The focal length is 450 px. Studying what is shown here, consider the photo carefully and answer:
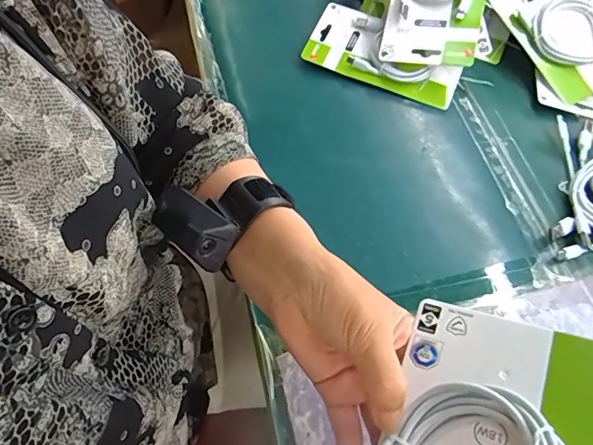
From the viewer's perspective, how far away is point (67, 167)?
0.203 m

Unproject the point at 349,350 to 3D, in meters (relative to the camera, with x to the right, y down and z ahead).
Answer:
(0.028, 0.069, 0.246)

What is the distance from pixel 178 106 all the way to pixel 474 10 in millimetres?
371

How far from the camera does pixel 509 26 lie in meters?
0.559

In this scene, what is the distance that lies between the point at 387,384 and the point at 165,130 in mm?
239

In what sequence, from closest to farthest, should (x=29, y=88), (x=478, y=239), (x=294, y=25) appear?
(x=29, y=88)
(x=478, y=239)
(x=294, y=25)

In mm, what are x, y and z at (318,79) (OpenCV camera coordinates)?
(24, -169, 547)

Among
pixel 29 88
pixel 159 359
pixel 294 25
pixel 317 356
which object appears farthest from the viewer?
pixel 294 25

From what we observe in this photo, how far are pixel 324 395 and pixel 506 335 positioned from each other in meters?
0.108

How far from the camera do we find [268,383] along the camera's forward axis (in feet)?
1.210

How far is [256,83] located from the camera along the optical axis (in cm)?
56.8

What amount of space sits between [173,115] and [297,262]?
0.158 m

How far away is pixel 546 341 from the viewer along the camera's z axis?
9.83 inches

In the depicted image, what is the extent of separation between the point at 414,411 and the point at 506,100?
1.396 feet

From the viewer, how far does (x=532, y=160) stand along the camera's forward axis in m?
0.513

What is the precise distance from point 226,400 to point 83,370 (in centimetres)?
31.3

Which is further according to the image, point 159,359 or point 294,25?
point 294,25

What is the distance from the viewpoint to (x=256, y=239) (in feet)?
0.979

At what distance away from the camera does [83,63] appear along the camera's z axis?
0.830ft

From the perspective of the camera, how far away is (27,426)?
18.2 centimetres

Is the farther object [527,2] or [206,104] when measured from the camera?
[527,2]

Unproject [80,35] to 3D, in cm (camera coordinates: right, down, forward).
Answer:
(-11.9, -10.3, 24.0)

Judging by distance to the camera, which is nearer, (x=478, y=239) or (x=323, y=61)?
(x=478, y=239)
